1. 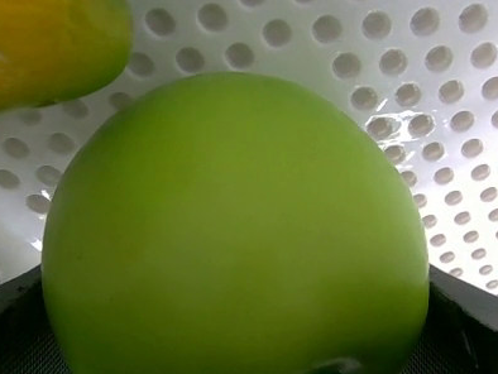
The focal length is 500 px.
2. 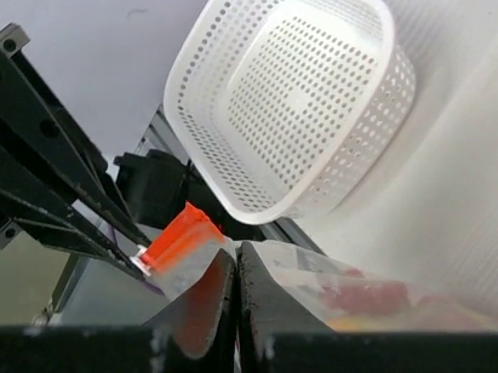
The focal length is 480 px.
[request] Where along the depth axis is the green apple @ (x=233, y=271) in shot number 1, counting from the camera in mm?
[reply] About 81 mm
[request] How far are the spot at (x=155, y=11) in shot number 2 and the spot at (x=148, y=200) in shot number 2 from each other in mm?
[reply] About 394 mm
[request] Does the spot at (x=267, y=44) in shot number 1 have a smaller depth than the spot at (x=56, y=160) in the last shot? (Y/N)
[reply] Y
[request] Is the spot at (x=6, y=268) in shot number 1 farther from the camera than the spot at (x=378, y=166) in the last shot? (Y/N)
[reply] N
